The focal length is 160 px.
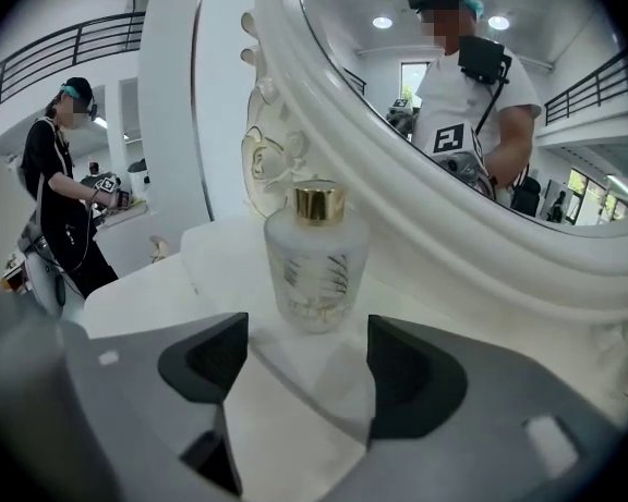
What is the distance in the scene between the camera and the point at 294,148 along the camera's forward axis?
0.153 meters

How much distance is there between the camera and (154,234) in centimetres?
64.7

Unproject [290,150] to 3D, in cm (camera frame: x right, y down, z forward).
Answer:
(-2.5, -10.7, 15.8)

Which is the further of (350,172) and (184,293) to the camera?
(184,293)

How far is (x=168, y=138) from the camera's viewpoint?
1.720ft

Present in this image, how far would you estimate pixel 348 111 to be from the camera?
0.093m

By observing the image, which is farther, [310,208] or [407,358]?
[310,208]

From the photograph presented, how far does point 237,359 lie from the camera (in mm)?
76

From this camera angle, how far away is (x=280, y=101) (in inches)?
5.33

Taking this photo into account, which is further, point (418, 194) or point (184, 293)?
point (184, 293)

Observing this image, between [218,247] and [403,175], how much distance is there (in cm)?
23.8

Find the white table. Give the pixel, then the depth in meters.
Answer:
(168, 281), 0.288 meters

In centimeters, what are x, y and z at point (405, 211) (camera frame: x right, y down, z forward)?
(6.0, -2.5, 10.0)

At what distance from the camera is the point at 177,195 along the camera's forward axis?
67.2 cm

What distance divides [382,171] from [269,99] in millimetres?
156

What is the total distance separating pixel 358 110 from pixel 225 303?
0.205 metres

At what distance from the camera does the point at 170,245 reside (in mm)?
641

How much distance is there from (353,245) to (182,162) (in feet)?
3.185

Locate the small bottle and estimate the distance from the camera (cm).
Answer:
[316, 259], 8.6 cm
